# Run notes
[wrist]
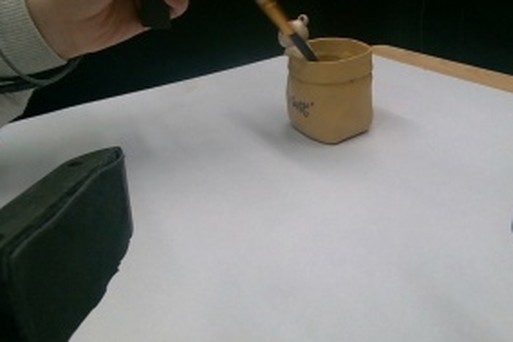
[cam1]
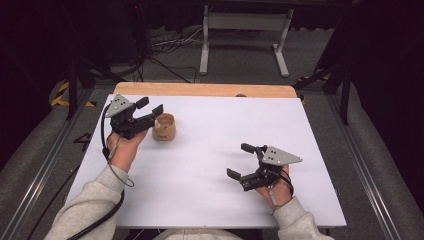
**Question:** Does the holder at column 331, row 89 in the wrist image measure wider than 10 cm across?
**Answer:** No.

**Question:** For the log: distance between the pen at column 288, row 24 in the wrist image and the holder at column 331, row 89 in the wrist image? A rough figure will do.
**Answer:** 7 cm.

